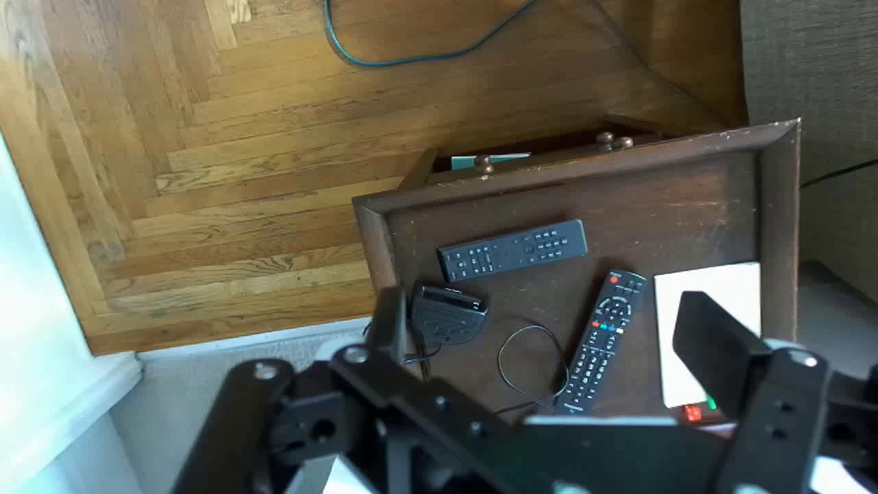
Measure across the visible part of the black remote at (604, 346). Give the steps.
Actual size ≈ 4.9 cm
Edge pixels: (582, 337), (617, 351)
Size in the image = √((617 − 582)² + (351 − 337)²) = 38 px
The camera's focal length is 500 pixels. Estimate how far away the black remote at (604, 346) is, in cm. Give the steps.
Distance = focal length × actual size / size in the image = 500 × 4.9 / 38 = 64.5 cm
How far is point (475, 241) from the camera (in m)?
0.632
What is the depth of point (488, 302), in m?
0.659
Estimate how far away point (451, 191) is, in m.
0.590
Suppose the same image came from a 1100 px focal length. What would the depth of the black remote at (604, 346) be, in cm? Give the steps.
Distance = focal length × actual size / size in the image = 1100 × 4.9 / 38 = 141.8 cm
